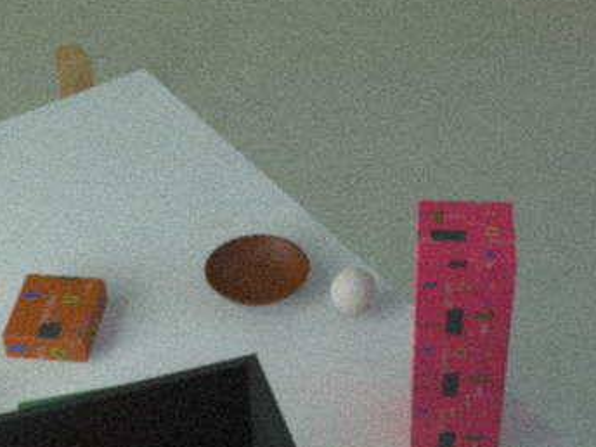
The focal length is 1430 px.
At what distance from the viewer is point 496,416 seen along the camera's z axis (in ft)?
3.69

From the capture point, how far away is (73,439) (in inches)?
36.29

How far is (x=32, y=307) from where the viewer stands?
126.5cm

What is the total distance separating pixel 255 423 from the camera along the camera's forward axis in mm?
950

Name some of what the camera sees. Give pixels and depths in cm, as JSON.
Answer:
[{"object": "ball", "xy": [354, 290], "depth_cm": 125.9}, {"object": "box", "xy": [56, 317], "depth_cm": 125.4}, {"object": "bowl", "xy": [257, 269], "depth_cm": 133.4}]

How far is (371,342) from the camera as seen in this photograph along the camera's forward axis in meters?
1.26

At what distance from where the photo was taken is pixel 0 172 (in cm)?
146.8

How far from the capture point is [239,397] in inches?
37.25
